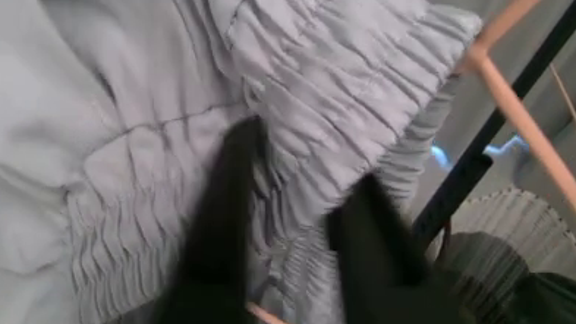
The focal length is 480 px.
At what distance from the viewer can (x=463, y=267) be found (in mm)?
1299

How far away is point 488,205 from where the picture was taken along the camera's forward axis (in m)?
1.124

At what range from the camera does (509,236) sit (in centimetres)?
118.9

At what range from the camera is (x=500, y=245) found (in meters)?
1.214

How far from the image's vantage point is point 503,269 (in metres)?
1.229

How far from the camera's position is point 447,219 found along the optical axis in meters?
0.797

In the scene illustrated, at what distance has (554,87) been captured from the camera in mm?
1591

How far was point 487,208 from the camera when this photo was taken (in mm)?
1135
